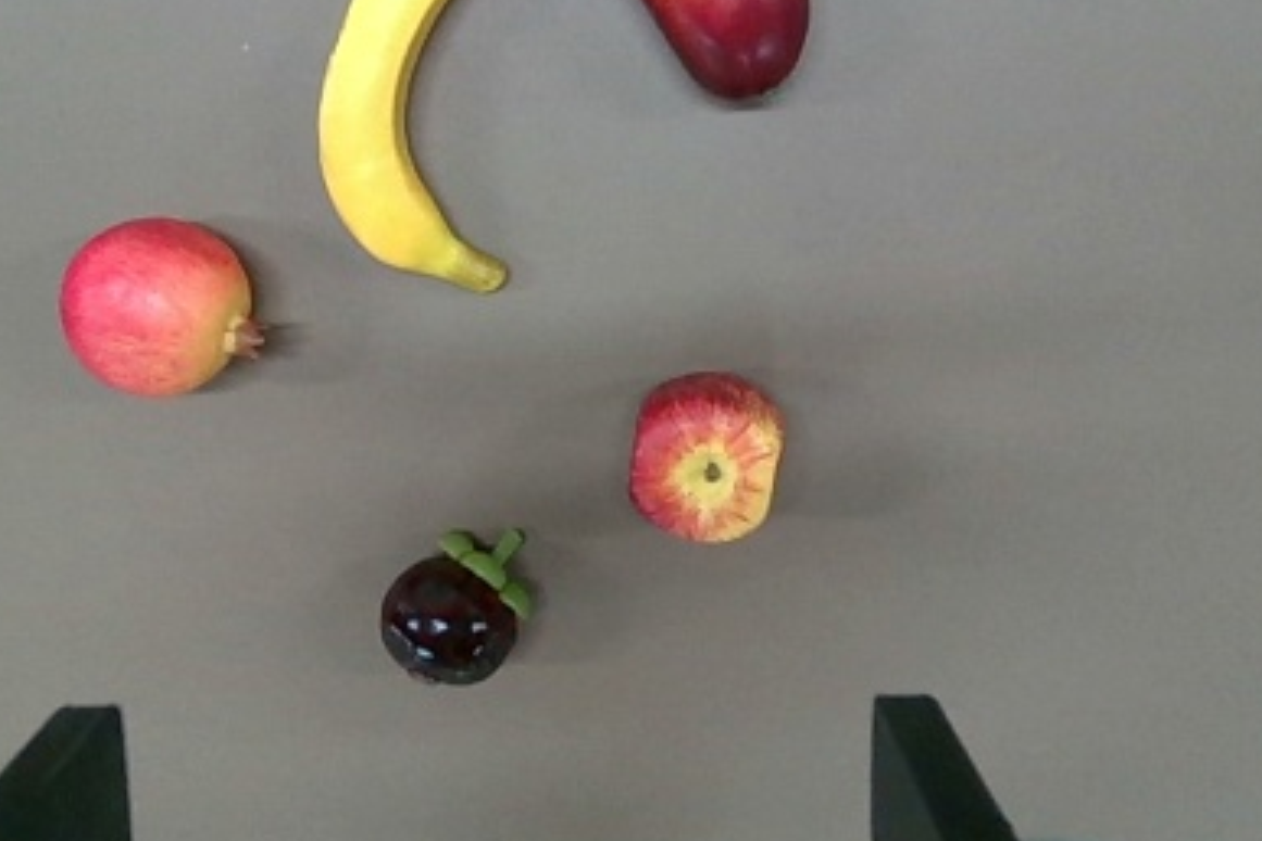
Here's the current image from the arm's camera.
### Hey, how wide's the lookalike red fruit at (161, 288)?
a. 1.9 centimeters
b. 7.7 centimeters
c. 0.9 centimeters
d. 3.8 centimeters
b. 7.7 centimeters

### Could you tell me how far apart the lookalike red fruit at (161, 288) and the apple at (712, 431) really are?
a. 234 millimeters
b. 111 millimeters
a. 234 millimeters

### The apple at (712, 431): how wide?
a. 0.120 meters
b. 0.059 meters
b. 0.059 meters

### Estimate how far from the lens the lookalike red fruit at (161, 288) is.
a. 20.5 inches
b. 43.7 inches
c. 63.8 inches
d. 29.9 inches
a. 20.5 inches

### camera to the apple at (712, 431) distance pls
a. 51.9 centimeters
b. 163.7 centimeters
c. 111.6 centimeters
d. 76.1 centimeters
a. 51.9 centimeters

